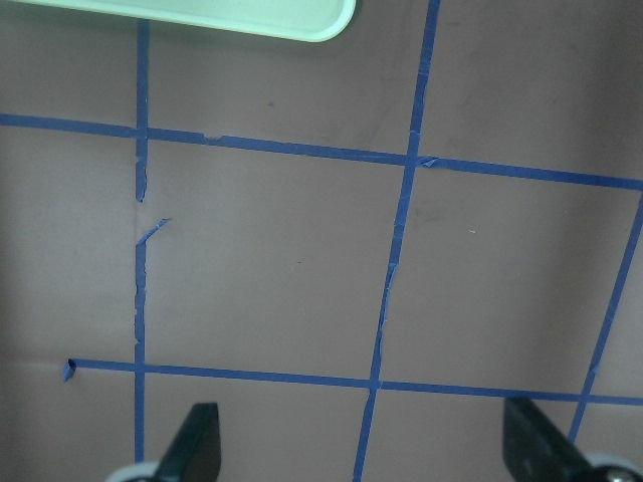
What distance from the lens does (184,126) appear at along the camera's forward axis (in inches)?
16.18

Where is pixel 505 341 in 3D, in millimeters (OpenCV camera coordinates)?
(191, 104, 488)

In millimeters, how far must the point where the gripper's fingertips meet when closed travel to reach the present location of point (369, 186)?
297

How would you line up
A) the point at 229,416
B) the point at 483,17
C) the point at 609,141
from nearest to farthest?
the point at 483,17, the point at 609,141, the point at 229,416

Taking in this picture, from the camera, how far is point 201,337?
471mm

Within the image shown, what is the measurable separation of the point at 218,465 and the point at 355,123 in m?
0.330

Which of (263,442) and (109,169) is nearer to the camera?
(109,169)

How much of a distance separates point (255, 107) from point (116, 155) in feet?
0.433

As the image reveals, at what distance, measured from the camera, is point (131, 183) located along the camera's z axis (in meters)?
0.423

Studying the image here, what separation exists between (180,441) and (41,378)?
0.444 metres

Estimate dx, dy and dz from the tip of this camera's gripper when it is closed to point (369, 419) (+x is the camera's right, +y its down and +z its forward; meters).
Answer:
(0.038, 0.135, 0.347)

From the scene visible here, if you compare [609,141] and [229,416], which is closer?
[609,141]

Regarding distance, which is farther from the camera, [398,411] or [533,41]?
[398,411]

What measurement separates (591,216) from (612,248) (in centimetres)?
4.3

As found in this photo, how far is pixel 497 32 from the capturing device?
0.400 metres

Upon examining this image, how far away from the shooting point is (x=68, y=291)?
45.0 centimetres

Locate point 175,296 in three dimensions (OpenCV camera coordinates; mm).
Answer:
(-145, 53, 457)

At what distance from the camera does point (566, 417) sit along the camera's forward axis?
1.700 feet

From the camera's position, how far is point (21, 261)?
440mm

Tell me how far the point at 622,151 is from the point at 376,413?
358 mm

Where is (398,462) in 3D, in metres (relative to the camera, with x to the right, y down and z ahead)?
(0.085, 0.248, 0.526)

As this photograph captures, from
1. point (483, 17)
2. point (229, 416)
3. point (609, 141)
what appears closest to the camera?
point (483, 17)

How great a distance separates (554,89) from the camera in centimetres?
41.6

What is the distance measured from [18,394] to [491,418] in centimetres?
50.4

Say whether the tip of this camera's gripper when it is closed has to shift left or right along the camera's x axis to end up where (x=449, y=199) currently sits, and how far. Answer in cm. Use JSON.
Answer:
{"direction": "right", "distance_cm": 10.7}

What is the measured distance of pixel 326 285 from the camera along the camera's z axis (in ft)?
1.512

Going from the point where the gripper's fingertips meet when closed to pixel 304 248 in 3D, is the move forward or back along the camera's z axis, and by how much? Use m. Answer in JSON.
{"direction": "forward", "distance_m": 0.288}
